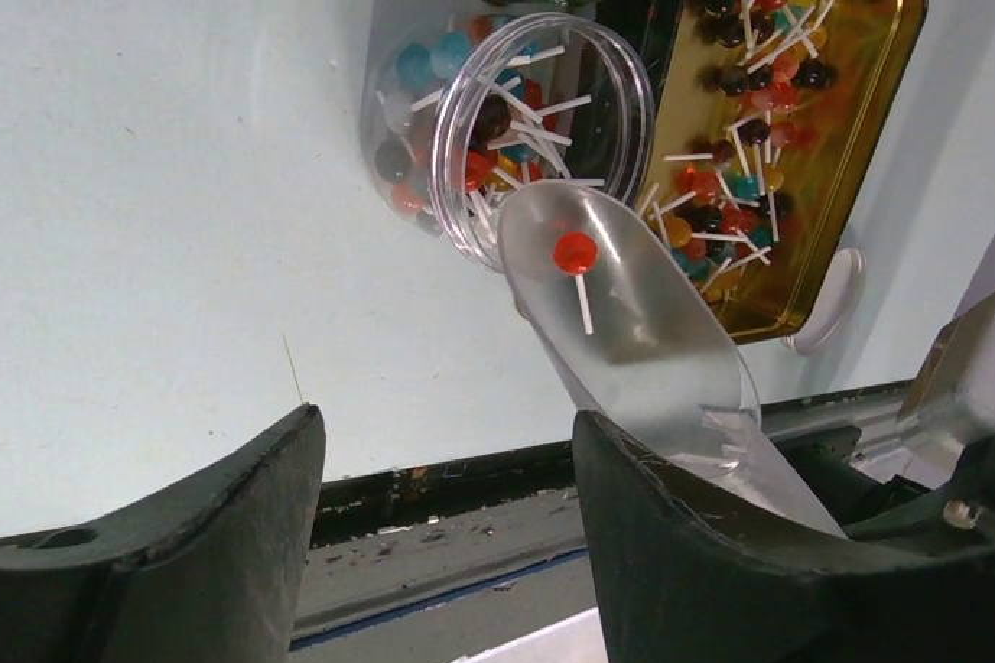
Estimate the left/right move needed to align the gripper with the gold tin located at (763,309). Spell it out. right eighteen centimetres
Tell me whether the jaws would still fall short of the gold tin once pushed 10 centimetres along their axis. yes
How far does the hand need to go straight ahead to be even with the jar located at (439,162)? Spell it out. eight centimetres
